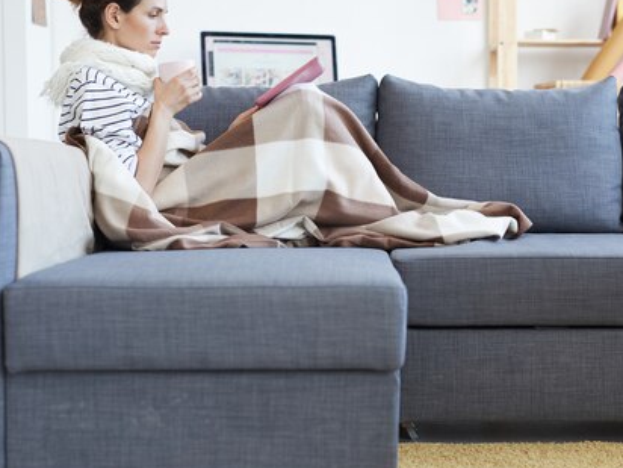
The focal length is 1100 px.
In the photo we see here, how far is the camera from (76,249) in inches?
82.0

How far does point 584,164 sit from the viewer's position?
8.45 feet

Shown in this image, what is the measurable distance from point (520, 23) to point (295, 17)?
3.07ft

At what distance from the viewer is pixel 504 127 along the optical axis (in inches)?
102

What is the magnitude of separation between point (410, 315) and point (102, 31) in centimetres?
104

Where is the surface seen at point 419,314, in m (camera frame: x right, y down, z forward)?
(0.20, 0.15, 2.06)

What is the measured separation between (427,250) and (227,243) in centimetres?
39

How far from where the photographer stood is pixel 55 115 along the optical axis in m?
4.43

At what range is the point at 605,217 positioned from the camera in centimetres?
257

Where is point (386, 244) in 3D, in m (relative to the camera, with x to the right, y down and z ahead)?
(0.15, 0.02, 2.22)

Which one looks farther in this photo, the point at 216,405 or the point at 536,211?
the point at 536,211

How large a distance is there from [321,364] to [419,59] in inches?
118

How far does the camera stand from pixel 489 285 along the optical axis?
2.05 metres

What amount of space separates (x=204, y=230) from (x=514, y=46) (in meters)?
2.43

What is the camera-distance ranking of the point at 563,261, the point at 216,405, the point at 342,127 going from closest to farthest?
the point at 216,405 < the point at 563,261 < the point at 342,127

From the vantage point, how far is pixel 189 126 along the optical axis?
2.62 meters

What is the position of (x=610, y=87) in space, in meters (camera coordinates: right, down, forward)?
(0.74, -0.36, 2.67)

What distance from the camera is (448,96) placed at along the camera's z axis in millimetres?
2646

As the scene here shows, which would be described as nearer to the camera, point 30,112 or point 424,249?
point 424,249

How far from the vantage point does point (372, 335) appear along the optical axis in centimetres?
166

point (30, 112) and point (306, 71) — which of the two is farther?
point (30, 112)

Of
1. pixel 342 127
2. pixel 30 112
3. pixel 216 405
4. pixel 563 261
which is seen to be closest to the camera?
pixel 216 405

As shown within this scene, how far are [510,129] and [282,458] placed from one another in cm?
119
